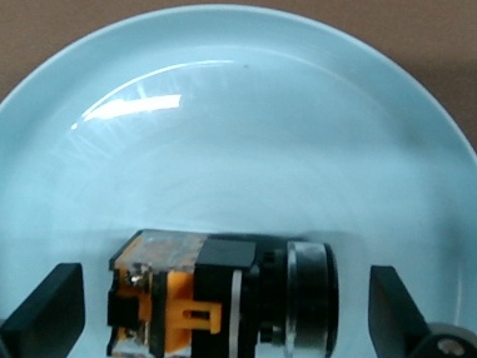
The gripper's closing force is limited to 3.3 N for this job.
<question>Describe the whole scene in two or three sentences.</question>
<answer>A black and orange part that looks like an electrical push-button switch lies on a shiny light blue plate. The plate rests on a brown surface. Two black gripper fingers are visible at the lower left and lower right, one on each side of the part.</answer>
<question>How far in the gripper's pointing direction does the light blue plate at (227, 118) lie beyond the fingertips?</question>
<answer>Approximately 0.007m</answer>
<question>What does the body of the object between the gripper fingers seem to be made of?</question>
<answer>Mostly plastic</answer>
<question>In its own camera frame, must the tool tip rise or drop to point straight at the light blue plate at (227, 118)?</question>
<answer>Up</answer>
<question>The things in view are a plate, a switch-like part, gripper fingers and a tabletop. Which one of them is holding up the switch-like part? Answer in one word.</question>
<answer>Plate</answer>
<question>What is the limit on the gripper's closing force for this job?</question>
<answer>The closing force is limited to 3.3 N.</answer>
